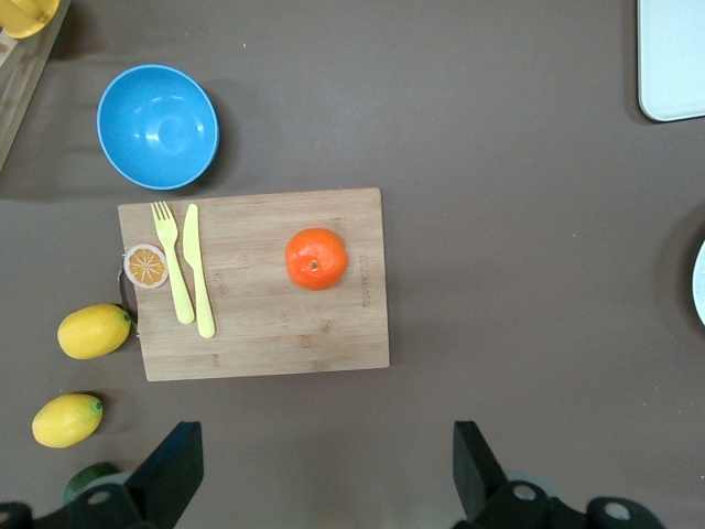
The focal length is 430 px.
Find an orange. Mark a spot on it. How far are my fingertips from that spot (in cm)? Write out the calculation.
Where the fingertips would meet: pixel (329, 430), depth ≈ 16.4 cm
Orange: pixel (316, 258), depth ≈ 49.3 cm
Ahead = object depth - fingertip depth = 49.3 - 16.4 = 32.9 cm
Right of the fingertips ≈ -3.5 cm
Down from the fingertips ≈ -7.5 cm
Straight-line distance = √(ahead² + right² + down²) = √(32.9² + (-3.5)² + (-7.5)²) = 33.9 cm
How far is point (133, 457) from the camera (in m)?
0.610
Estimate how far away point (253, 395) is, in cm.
59.3
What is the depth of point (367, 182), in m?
0.543
